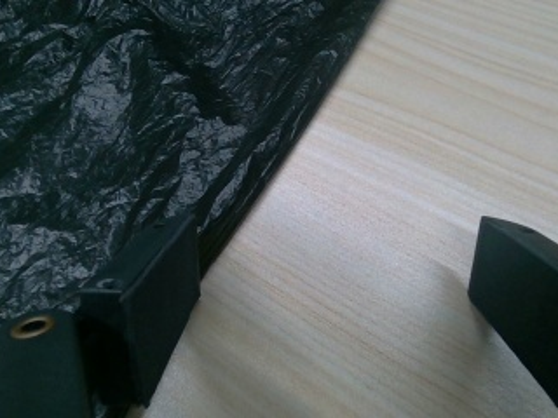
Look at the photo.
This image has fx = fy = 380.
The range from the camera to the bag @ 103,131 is 139 mm.
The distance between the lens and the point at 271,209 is 135 mm.
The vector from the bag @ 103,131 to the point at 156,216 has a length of 43 mm.
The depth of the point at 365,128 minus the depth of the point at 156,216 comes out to 23 mm.
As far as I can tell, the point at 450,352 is 110 mm from the camera.
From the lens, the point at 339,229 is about 129 mm away.
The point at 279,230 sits 129 mm from the camera.
